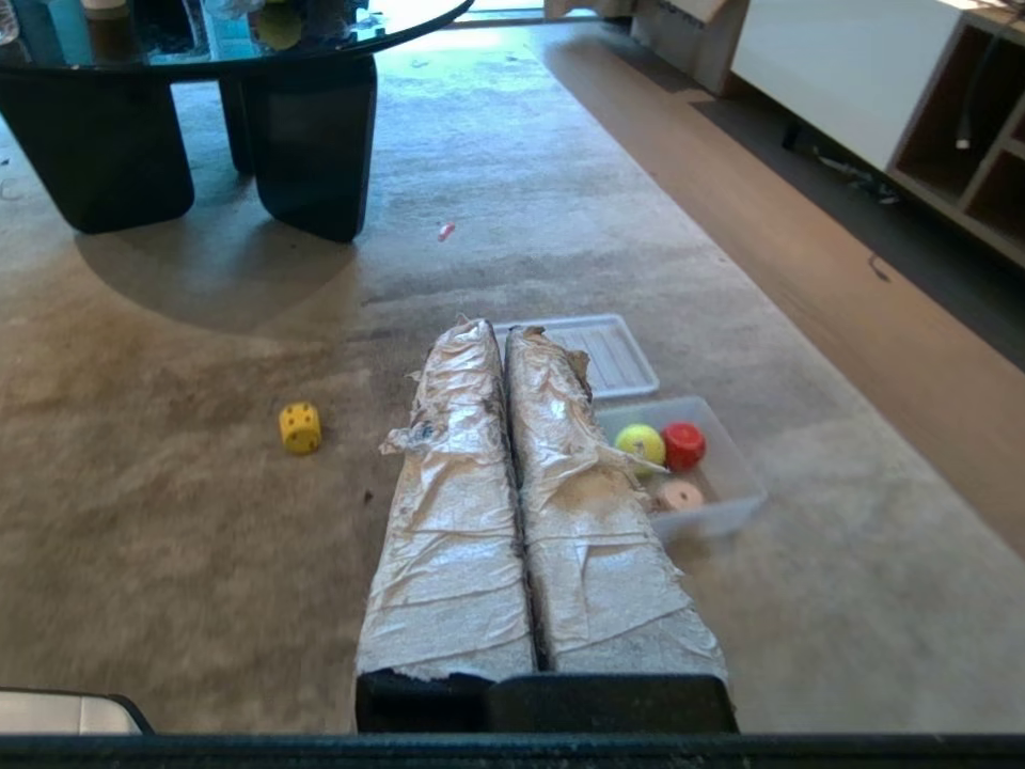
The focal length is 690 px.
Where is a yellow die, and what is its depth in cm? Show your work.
Pixel: (302, 430)
Edge pixels: (300, 402), (300, 454)
Apparent span = 454 - 402 = 52 px
Physical span ≈ 7.1 cm
Depth = focal length * physical span / apparent span = 690 * 7.1 / 52 = 94.2 cm
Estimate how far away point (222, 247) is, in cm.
131.0
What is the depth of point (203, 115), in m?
1.692
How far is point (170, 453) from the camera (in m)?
0.944
